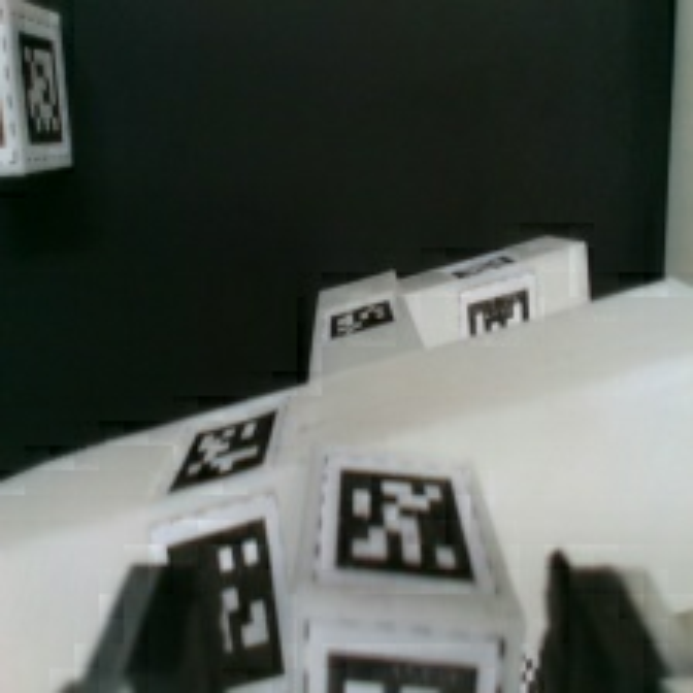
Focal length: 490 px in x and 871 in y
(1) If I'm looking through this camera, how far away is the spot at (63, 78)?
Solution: 175 mm
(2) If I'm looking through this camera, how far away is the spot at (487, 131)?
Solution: 183 mm
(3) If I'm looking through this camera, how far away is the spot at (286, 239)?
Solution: 186 mm
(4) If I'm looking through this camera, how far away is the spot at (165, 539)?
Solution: 93 mm
